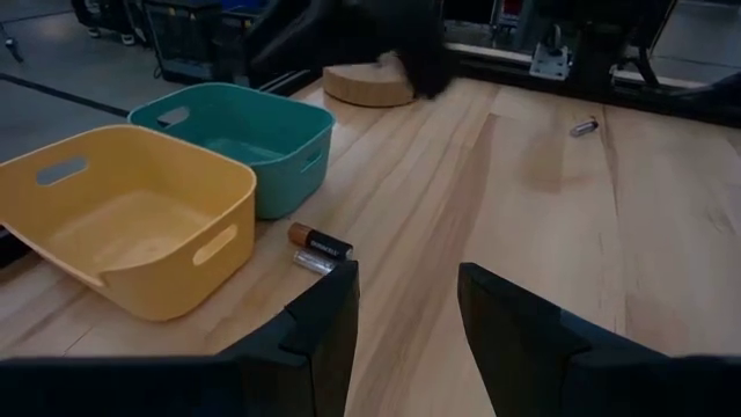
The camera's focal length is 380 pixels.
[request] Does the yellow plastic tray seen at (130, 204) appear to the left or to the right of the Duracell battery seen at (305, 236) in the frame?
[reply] left
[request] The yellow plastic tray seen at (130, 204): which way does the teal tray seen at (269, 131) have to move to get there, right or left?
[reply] left
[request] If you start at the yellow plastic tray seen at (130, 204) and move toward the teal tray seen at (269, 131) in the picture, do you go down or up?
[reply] up
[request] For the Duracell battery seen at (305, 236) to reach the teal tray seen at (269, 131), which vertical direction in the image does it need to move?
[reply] up
